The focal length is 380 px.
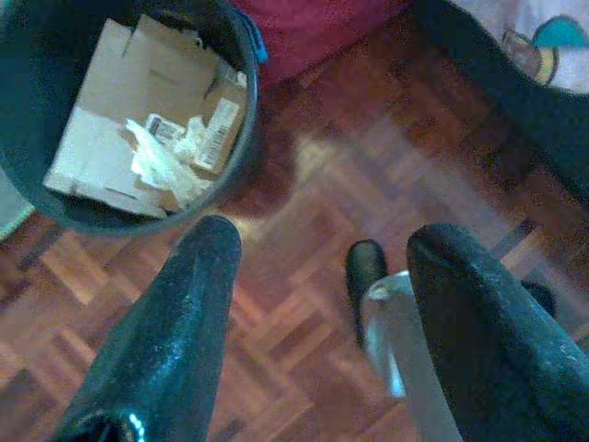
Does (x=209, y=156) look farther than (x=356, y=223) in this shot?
No

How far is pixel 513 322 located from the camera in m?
0.061

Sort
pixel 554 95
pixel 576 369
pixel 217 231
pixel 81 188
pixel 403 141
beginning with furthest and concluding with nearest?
pixel 403 141 > pixel 81 188 > pixel 554 95 > pixel 217 231 > pixel 576 369

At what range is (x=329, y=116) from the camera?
64.4cm

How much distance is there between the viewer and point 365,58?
641 millimetres

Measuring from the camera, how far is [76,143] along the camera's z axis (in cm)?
45.6

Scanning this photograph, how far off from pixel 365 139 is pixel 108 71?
401mm

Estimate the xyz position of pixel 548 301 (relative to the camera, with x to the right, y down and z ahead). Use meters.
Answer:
(0.433, 0.140, 0.616)

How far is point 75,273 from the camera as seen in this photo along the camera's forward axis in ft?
2.165

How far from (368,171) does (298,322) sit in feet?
0.944

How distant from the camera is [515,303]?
6.4cm

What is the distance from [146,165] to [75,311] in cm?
35.3

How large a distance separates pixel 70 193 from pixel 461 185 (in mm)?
584

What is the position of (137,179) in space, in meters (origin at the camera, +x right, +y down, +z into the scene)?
(-0.201, -0.051, 0.484)

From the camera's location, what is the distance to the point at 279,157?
2.121 ft

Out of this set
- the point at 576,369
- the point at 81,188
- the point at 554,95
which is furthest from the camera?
the point at 81,188

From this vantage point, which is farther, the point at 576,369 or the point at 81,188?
the point at 81,188

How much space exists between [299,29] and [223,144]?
0.603ft

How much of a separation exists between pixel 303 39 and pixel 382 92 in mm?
184

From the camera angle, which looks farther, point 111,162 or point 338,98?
point 338,98

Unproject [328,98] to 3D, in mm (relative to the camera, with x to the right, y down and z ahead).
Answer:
(62, -208, 644)

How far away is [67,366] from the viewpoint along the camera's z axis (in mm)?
656

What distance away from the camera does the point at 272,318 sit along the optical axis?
0.645m
